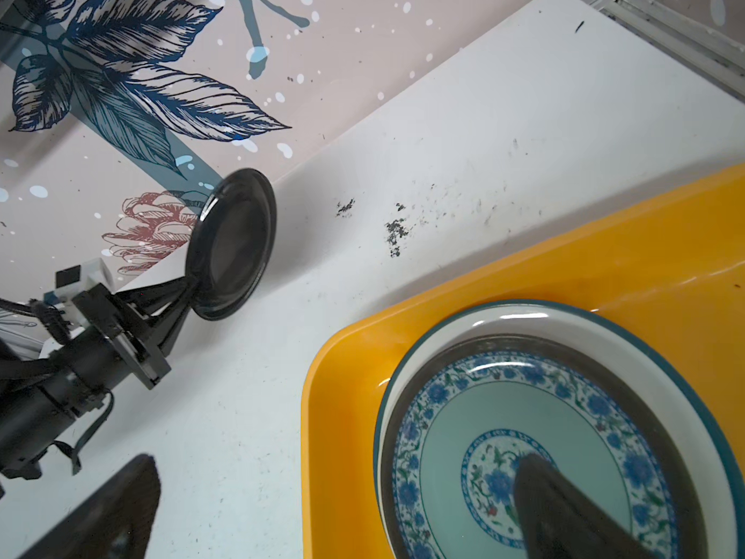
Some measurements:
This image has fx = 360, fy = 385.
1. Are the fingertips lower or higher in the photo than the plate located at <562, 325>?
lower
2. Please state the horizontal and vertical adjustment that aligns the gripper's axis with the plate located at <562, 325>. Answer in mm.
right by 138 mm, then down by 41 mm
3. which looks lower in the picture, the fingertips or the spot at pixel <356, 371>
the fingertips
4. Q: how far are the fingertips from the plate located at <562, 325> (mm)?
roughly 186 mm
